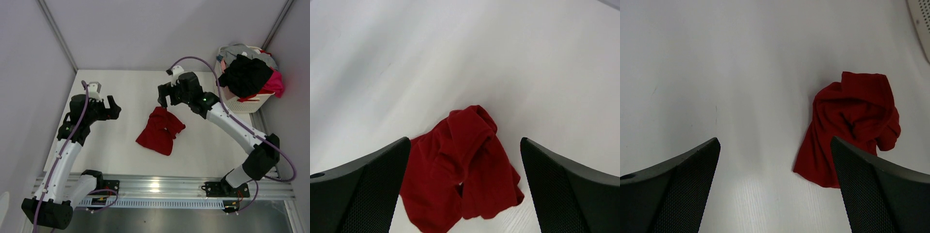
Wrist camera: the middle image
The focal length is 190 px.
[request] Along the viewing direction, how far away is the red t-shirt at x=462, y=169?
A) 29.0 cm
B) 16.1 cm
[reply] A
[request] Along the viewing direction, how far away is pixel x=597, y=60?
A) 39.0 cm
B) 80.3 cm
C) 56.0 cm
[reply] A
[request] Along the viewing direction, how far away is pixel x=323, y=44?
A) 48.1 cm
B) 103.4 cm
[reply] A
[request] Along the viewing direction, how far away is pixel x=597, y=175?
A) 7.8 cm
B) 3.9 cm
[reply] A
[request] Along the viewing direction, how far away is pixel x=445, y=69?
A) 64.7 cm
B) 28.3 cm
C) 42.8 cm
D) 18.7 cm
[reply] C
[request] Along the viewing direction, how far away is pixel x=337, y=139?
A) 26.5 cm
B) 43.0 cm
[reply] B
